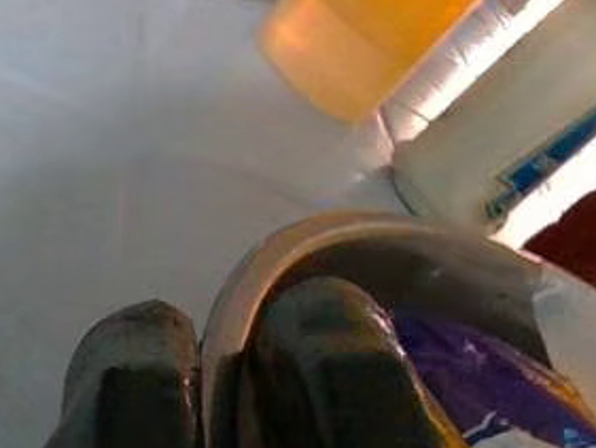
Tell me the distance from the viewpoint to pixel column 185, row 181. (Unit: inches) Depth: 8.5 inches.
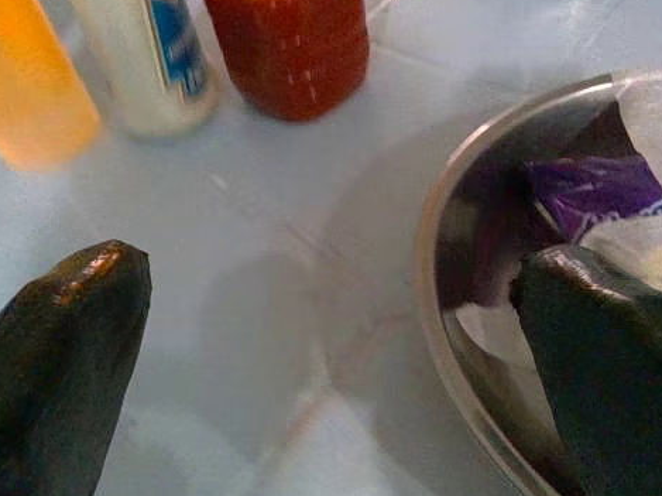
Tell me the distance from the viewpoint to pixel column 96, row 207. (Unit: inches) Depth: 9.4 inches.
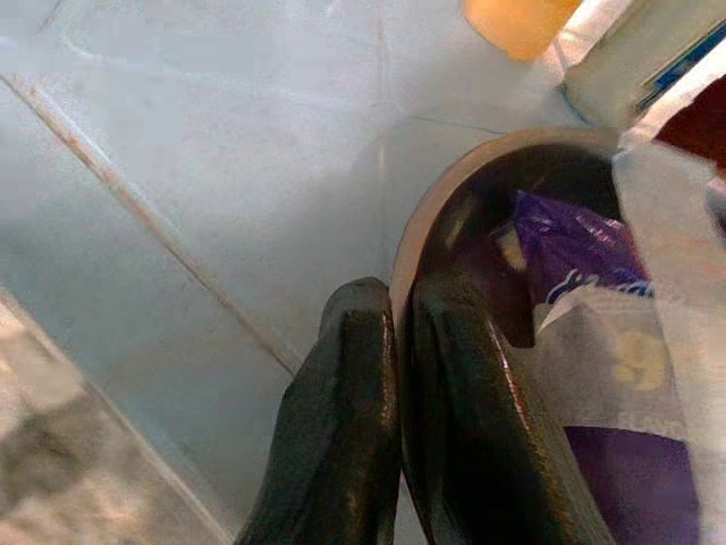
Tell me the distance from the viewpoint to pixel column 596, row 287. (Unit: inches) Depth: 4.6 inches.
